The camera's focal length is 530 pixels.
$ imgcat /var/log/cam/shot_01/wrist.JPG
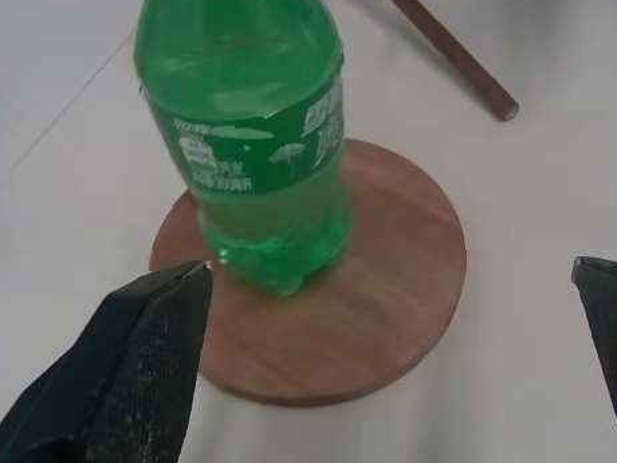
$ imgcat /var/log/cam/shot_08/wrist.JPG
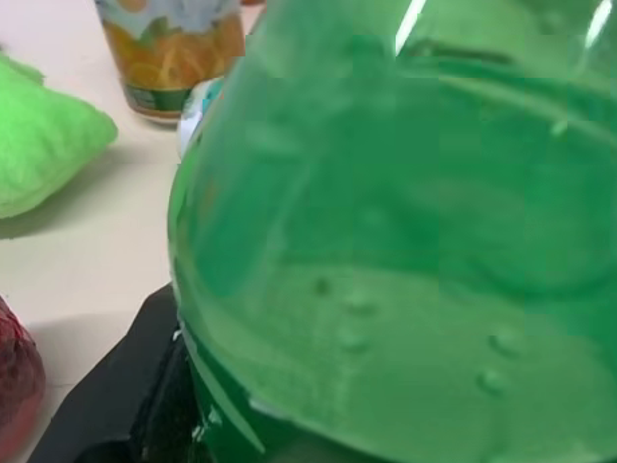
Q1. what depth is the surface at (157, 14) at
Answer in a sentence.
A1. From the lens, the surface at (157, 14) is about 246 millimeters away.

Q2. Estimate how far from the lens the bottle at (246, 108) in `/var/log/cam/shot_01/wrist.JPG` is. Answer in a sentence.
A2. The bottle at (246, 108) in `/var/log/cam/shot_01/wrist.JPG` has a depth from the camera of 150 millimeters.

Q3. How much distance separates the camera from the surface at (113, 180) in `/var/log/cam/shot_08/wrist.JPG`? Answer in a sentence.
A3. The camera sees the surface at (113, 180) in `/var/log/cam/shot_08/wrist.JPG` at a depth of 255 millimeters.

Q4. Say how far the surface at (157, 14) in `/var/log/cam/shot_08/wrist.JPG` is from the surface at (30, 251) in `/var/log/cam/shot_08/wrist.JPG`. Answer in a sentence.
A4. Going straight from the surface at (157, 14) in `/var/log/cam/shot_08/wrist.JPG` to the surface at (30, 251) in `/var/log/cam/shot_08/wrist.JPG` covers 118 millimeters.

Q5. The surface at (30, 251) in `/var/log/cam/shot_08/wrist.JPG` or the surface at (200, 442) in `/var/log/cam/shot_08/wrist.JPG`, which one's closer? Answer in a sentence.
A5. Comparing how far the surface at (200, 442) in `/var/log/cam/shot_08/wrist.JPG` and the surface at (30, 251) in `/var/log/cam/shot_08/wrist.JPG` are from the camera, the nearer is the surface at (200, 442) in `/var/log/cam/shot_08/wrist.JPG`.

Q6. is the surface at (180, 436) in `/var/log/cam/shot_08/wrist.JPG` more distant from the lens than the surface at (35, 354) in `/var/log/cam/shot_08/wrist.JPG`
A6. No.

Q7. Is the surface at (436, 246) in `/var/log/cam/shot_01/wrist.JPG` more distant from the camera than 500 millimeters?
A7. No.

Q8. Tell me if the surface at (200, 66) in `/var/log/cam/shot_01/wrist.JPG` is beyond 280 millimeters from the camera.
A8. No.

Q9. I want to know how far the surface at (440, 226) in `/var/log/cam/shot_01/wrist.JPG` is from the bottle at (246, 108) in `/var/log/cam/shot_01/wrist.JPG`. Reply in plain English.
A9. Straight-line distance, the surface at (440, 226) in `/var/log/cam/shot_01/wrist.JPG` to the bottle at (246, 108) in `/var/log/cam/shot_01/wrist.JPG`: 120 millimeters.

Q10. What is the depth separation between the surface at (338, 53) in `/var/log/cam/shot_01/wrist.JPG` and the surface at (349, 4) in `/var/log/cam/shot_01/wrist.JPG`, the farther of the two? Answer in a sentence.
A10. The distance from the camera to the surface at (349, 4) in `/var/log/cam/shot_01/wrist.JPG` exceeds that to the surface at (338, 53) in `/var/log/cam/shot_01/wrist.JPG` by 195 millimeters.

